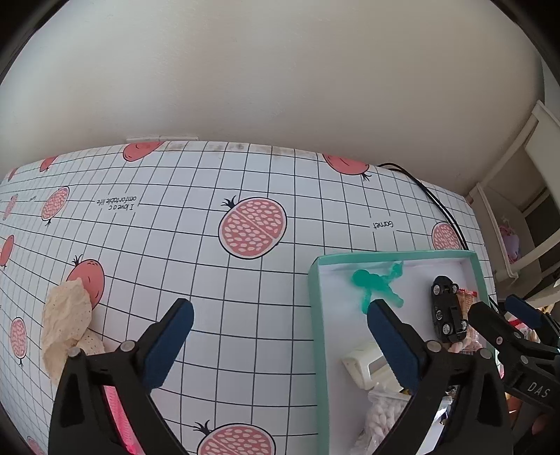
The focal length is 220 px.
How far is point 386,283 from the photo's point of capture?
0.179 meters

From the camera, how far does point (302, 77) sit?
0.236 m

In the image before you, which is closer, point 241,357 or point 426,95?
point 241,357

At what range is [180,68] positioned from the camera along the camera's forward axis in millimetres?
215

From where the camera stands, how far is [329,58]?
20.5 cm

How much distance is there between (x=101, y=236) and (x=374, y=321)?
26.2 cm

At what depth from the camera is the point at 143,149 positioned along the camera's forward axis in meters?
0.240

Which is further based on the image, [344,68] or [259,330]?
[344,68]

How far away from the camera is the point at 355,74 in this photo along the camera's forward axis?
0.717 feet

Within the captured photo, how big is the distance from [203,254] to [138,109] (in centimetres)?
31.1

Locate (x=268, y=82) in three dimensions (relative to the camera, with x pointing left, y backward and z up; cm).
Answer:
(1.4, -24.6, 22.6)

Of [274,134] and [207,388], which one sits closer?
[207,388]

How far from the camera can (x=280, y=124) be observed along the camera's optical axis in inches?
12.15

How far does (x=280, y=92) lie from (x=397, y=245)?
10.27 inches

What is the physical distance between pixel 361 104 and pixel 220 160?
223 mm

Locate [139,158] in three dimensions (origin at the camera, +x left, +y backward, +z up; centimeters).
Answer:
(19.0, -23.3, 11.3)

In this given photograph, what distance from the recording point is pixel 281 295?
178 millimetres

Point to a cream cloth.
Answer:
(66, 325)
